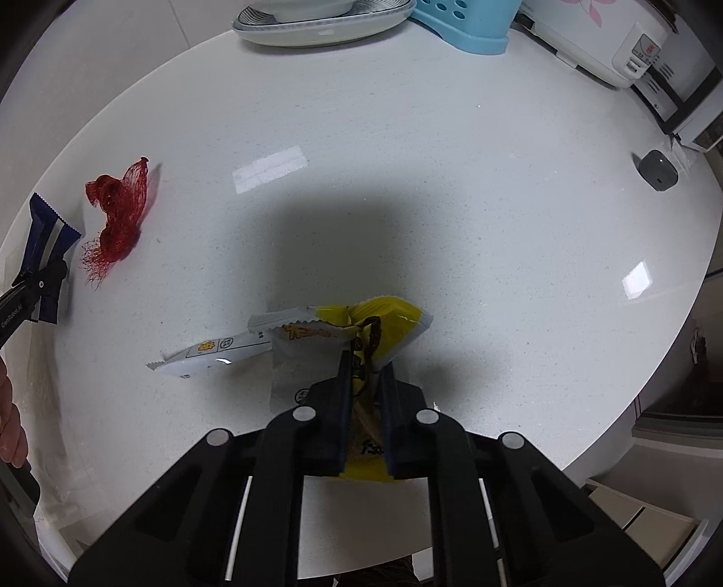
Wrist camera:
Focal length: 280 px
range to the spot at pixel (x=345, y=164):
0.151 m
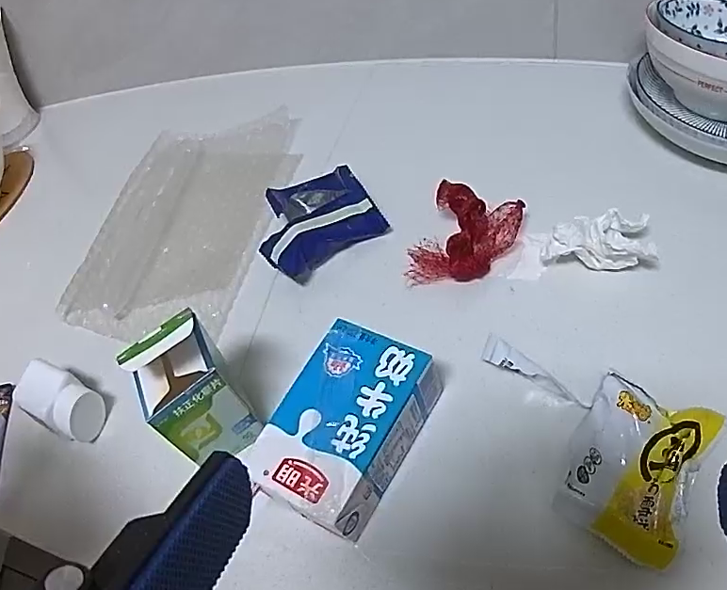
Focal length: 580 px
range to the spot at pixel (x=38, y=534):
0.339 m
